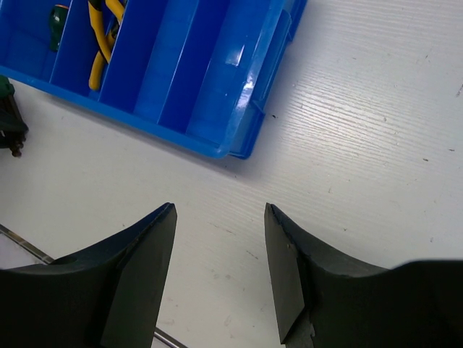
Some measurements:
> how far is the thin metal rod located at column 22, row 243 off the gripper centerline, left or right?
0.33 m to the left.
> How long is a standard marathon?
About 42.2 km
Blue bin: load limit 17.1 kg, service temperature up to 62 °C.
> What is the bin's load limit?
The bin's load limit is 17.1 kg.
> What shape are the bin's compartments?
They are long and rectangular.
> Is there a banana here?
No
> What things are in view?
A blue divided bin, yellow-handled tool, dark green objects, thin rod, black gripper fingers
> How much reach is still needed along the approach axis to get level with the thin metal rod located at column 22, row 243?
About 0.12 m.
